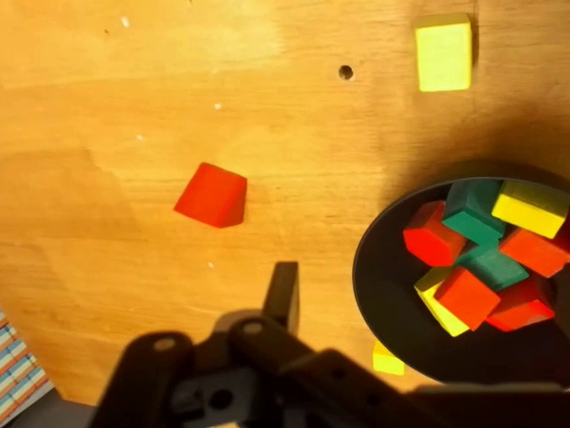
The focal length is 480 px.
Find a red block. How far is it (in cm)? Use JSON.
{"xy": [433, 242], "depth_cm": 30.6}
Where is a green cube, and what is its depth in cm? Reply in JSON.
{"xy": [474, 192], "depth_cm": 28.8}
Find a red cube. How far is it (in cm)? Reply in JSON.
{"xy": [542, 254], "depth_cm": 28.6}
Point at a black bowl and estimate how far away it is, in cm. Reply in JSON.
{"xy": [489, 356], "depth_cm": 35.2}
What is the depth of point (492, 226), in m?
0.288
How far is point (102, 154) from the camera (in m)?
0.412
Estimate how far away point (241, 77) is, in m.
0.330
